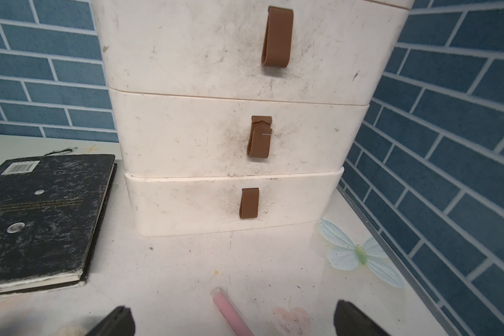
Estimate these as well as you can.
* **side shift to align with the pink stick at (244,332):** Right: 1.3 cm
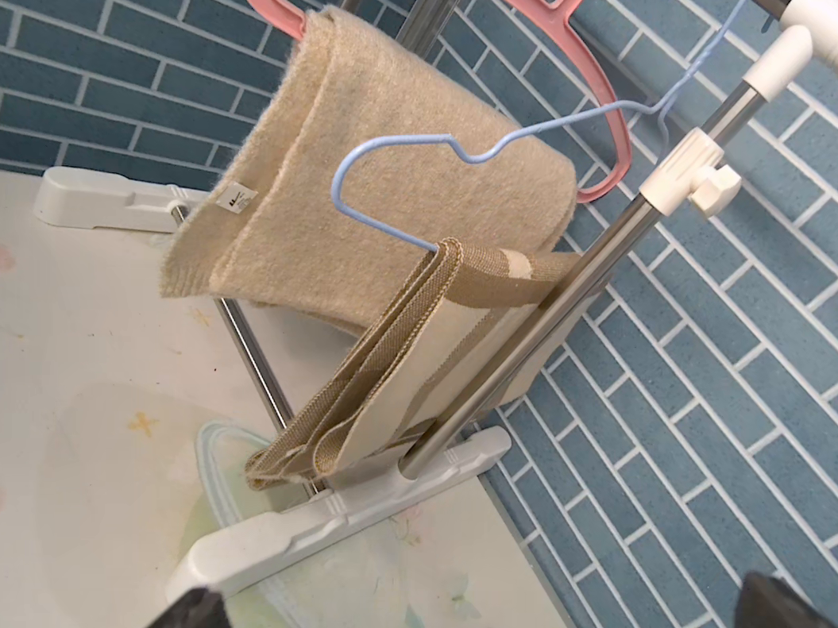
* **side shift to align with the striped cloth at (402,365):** Left: 4.3 cm
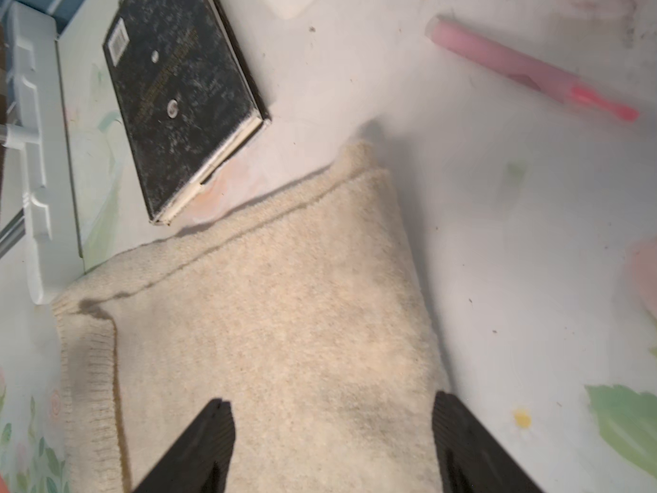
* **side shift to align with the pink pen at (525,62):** Right: 10.0 cm
